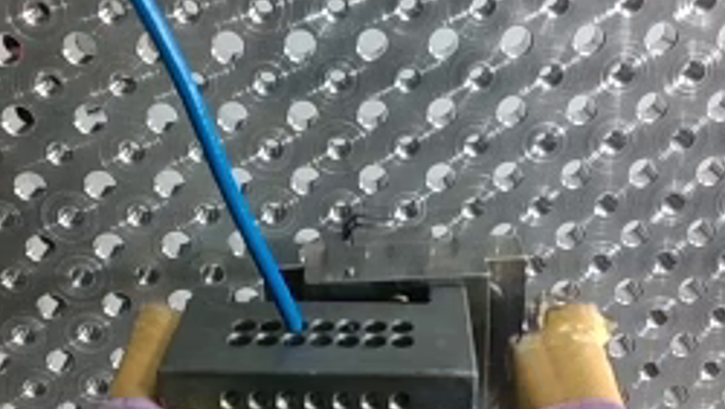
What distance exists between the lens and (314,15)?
237 mm

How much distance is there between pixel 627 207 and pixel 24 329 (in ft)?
0.622

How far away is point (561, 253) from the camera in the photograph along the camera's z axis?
26.9cm

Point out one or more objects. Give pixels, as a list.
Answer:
- black connector (320, 349)

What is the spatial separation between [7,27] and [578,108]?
159 mm

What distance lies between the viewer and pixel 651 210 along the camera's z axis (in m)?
0.264

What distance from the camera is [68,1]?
233 millimetres

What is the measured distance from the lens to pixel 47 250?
264 mm

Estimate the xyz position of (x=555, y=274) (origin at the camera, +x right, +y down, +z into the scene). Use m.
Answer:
(0.060, 0.022, 0.271)

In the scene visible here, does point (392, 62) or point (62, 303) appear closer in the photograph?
point (392, 62)

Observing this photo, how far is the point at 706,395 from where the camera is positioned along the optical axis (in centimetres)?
29.2

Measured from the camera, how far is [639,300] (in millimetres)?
277

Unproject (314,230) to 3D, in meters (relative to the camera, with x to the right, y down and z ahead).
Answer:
(-0.014, 0.008, 0.263)

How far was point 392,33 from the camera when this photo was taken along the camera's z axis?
0.240 meters

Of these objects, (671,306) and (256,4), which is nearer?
(256,4)

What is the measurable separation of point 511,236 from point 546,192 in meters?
0.017

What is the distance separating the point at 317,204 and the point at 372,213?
0.017 meters
